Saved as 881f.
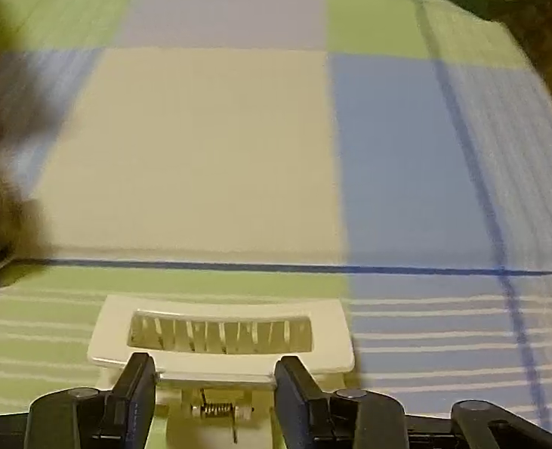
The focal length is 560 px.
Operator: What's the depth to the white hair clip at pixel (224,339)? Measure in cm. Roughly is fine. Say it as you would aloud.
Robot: Seventeen centimetres
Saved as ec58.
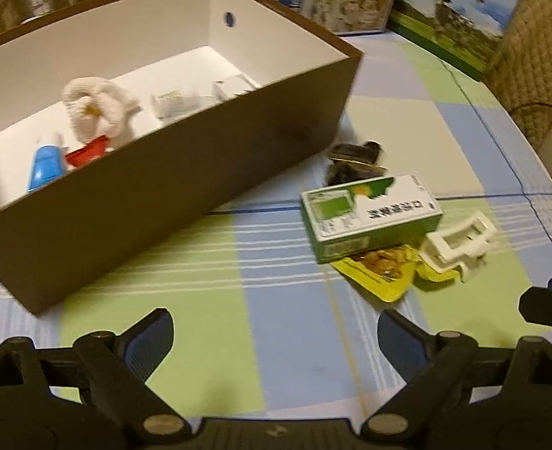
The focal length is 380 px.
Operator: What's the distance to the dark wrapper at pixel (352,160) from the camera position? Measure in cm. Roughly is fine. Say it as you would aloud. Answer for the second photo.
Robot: Thirty-four centimetres
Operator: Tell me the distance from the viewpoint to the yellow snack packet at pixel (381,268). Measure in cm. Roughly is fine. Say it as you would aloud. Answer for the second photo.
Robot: Thirty centimetres
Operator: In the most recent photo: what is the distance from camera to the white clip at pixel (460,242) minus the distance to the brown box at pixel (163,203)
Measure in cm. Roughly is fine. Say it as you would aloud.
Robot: Five centimetres
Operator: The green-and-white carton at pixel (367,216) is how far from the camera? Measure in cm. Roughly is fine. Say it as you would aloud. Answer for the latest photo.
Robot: Thirty-one centimetres
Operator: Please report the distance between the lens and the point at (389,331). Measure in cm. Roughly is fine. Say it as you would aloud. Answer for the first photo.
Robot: Twenty-two centimetres
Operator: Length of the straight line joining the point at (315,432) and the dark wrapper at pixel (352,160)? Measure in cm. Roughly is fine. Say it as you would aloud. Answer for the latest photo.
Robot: Thirty-one centimetres
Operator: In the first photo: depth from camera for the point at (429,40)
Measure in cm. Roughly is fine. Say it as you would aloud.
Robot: Thirty-eight centimetres
